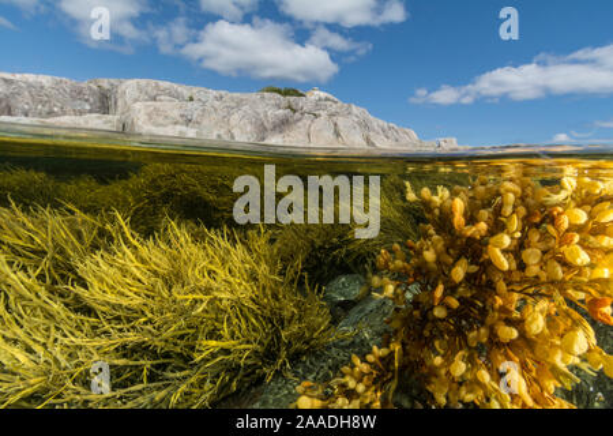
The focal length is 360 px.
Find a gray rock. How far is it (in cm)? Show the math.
Position in the image: (327, 357)
Endpoints: (229, 408), (388, 300)
Size in pixels = sqrt((388 - 229)**2 + (408 - 300)**2) = 192 px
True size ~ 35.0 cm
Depth = focal length * true size / size in pixels = 360 * 35.0 / 192 = 65.6 cm
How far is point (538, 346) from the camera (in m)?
0.421
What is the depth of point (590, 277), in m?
0.426
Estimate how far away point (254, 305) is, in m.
0.675
